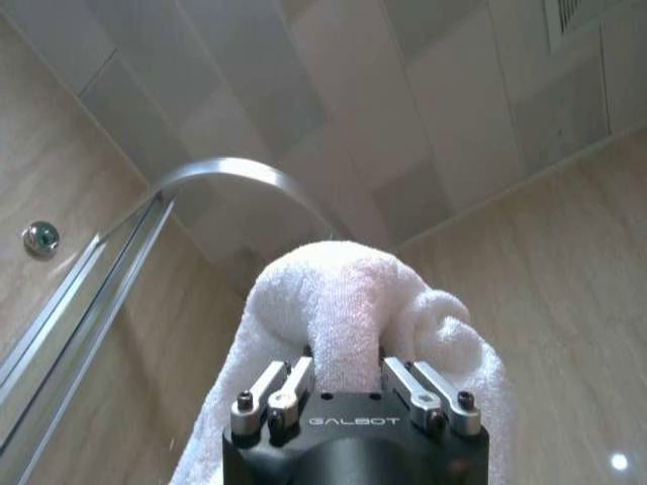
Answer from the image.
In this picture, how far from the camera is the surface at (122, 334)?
126.0 cm.
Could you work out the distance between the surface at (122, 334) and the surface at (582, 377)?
156.5 cm.
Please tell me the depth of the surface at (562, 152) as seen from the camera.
134.7 cm.
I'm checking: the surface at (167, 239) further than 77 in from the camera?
No.
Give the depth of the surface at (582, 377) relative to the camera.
95.5 cm.
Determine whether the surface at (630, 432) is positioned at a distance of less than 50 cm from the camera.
No.
